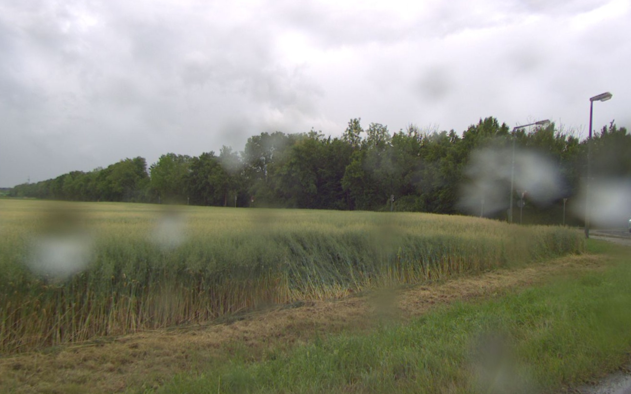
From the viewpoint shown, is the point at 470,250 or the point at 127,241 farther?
the point at 470,250

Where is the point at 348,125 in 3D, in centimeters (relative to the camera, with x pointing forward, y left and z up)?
(7450, -506, 1055)

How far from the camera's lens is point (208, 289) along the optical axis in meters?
6.78

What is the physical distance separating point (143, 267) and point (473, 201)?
55.3 meters

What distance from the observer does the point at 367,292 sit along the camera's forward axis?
29.2 feet

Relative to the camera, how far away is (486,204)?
2257 inches

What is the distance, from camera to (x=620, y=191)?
1923 inches

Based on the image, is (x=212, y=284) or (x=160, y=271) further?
(x=212, y=284)

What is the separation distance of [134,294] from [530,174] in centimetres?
5575

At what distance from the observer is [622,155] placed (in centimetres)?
4976

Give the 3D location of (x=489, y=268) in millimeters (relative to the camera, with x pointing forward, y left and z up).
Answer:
(12126, -4307, -1711)

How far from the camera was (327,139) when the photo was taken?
79.7 metres

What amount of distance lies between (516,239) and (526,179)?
4291 cm

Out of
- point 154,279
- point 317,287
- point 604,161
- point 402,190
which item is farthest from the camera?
point 402,190

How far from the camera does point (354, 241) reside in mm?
11292

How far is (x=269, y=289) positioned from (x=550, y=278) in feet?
20.8

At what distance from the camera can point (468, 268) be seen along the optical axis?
11.7m

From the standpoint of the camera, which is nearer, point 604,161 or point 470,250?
point 470,250

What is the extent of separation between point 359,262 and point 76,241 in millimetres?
5754

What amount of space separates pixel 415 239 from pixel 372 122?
66087 millimetres

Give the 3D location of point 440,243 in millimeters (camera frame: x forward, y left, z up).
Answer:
(11776, -3020, -1106)

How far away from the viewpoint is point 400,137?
66.7 m

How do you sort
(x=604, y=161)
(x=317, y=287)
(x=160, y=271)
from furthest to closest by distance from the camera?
1. (x=604, y=161)
2. (x=317, y=287)
3. (x=160, y=271)
